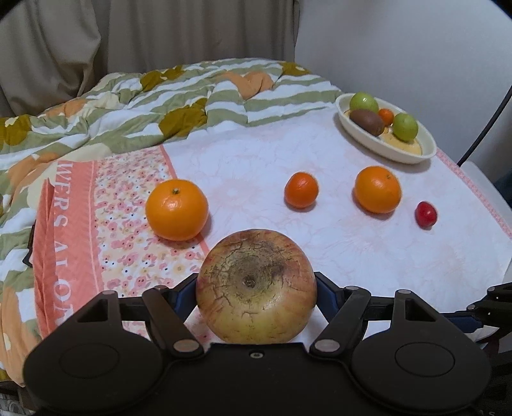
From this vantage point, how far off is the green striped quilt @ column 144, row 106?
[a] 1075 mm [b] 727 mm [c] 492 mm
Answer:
[b]
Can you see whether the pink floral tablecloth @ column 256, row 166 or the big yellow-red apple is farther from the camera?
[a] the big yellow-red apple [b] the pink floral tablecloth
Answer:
[b]
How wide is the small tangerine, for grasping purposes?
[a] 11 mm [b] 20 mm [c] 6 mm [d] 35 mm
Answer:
[d]
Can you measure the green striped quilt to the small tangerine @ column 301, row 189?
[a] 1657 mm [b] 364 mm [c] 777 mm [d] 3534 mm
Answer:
[c]
